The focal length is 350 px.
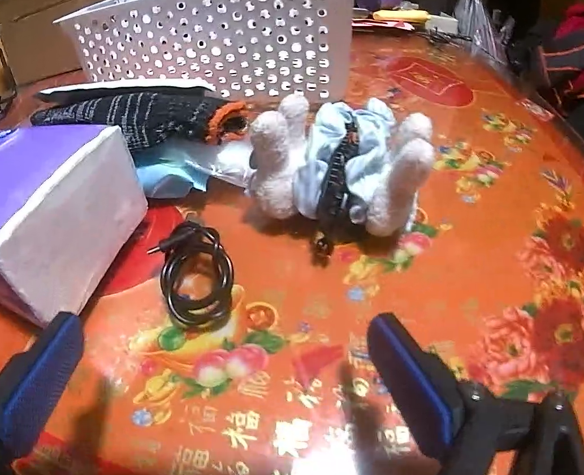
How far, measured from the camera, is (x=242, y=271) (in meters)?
0.188

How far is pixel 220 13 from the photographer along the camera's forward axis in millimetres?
238

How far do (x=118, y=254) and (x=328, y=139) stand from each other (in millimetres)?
143

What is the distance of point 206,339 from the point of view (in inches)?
6.24

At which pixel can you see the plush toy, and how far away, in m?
(373, 159), 0.175 m

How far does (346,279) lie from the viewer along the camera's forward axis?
18.4cm

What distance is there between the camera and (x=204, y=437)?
0.125 m

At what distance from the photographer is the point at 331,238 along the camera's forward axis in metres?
0.185

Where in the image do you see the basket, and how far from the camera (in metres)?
[219, 47], 0.264 metres

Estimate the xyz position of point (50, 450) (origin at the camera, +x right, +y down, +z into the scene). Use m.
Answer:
(-0.104, 0.103, 0.108)

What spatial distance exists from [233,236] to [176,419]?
11.2cm

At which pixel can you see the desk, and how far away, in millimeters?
(484,222), 213 millimeters

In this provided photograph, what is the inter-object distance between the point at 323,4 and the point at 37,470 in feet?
1.161

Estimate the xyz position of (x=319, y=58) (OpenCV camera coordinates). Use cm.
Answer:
(2.9, -15.3, 27.1)

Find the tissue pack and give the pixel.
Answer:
(32,217)

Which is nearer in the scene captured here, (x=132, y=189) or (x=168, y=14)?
(x=132, y=189)

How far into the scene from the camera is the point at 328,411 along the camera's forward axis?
0.135 metres

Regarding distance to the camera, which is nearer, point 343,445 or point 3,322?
point 343,445

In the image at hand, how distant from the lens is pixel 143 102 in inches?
7.61

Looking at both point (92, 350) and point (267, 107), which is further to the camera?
point (267, 107)

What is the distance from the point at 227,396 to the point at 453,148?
262 millimetres

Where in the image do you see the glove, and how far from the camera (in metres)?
[139,118], 0.192 metres
